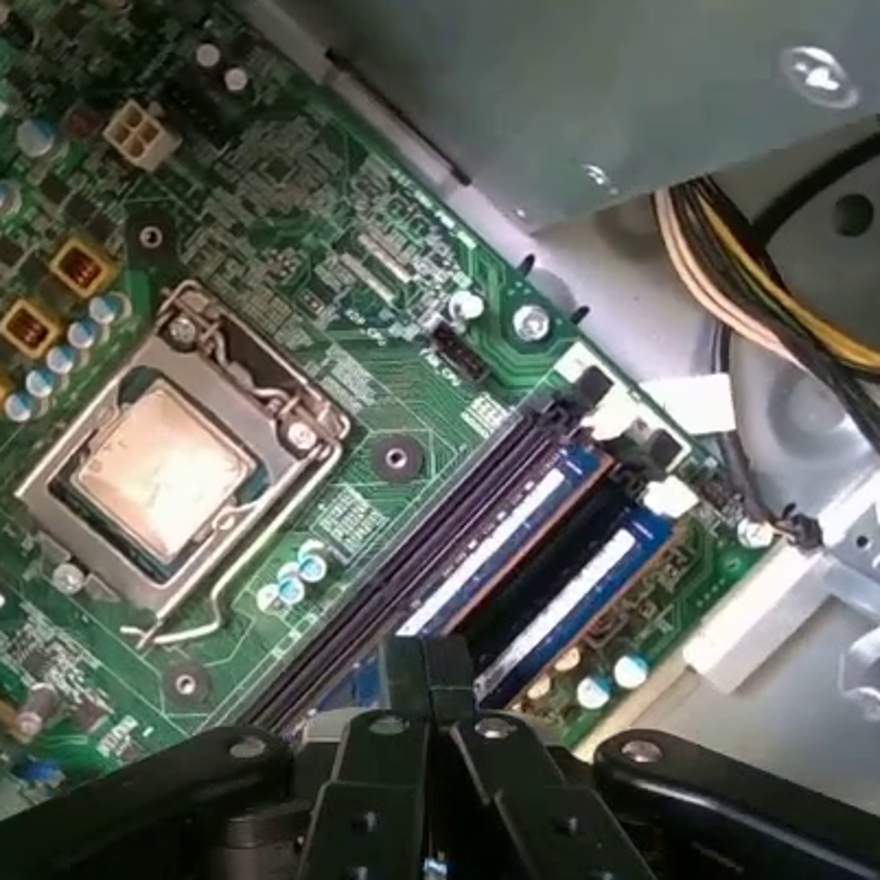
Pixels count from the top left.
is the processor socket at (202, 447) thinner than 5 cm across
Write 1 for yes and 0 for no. 0
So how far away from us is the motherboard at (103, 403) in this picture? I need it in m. approx. 0.196 m
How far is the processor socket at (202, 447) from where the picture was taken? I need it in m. approx. 0.196 m
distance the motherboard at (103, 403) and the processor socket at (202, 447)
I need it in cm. approx. 2.5 cm
